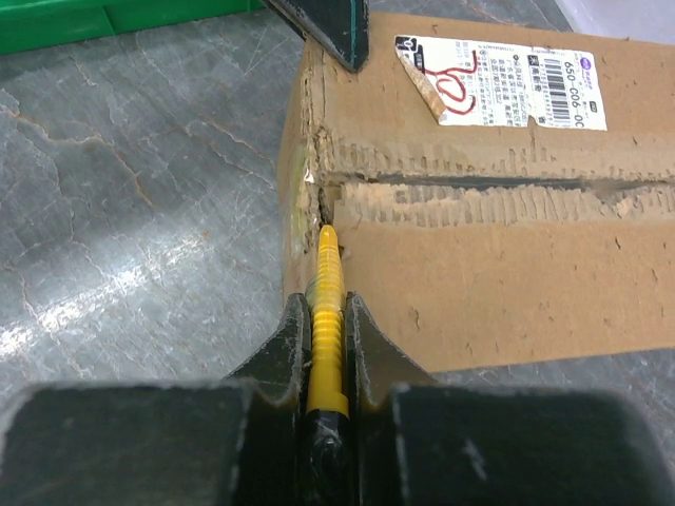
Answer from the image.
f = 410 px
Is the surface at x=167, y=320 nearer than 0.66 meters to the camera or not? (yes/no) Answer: Yes
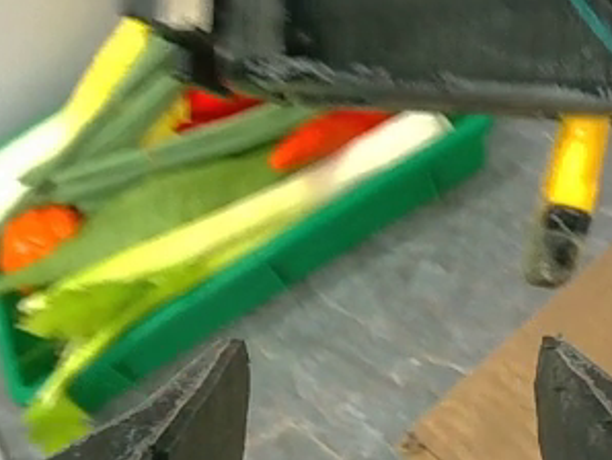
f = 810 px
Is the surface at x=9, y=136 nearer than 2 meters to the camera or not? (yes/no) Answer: Yes
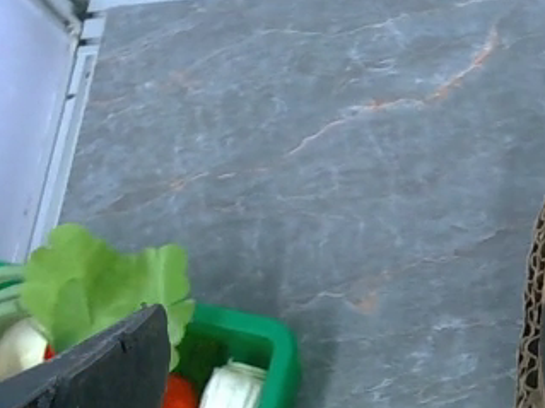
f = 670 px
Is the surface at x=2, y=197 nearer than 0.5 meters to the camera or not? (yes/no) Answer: No
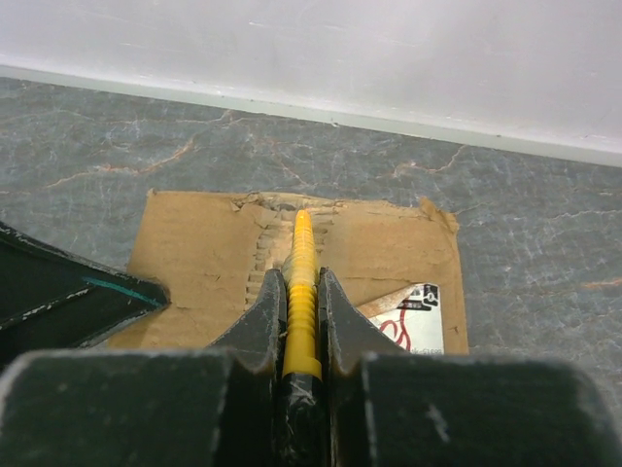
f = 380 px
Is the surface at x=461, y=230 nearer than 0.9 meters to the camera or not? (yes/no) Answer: Yes
